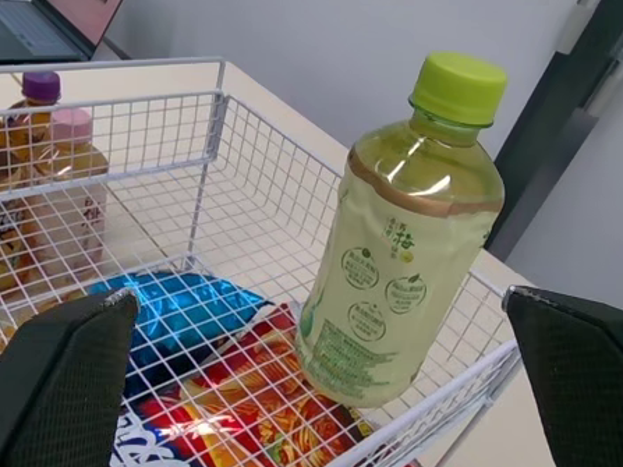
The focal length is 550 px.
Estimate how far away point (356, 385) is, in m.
0.248
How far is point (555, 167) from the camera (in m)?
0.753
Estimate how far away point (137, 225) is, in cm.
54.9
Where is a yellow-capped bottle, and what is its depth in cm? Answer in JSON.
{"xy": [422, 191], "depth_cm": 18.5}
